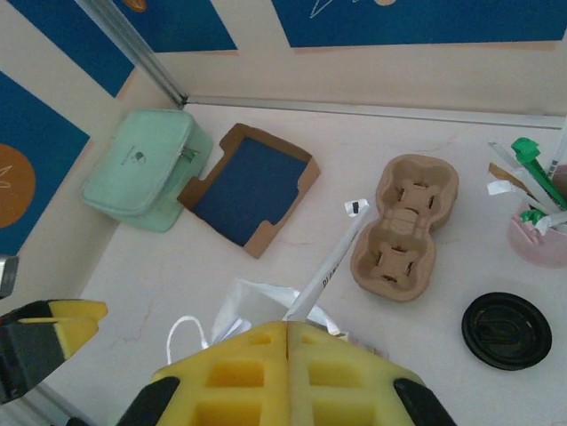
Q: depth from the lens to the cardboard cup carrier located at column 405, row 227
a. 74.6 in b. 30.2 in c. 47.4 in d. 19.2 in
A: d
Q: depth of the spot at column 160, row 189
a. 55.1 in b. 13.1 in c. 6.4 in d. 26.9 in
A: d
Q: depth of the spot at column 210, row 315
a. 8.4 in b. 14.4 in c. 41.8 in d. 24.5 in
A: d
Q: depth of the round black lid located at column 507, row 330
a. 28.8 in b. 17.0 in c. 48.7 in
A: b
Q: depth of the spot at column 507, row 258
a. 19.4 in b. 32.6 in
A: a
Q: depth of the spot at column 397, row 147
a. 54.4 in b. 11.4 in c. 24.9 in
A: c
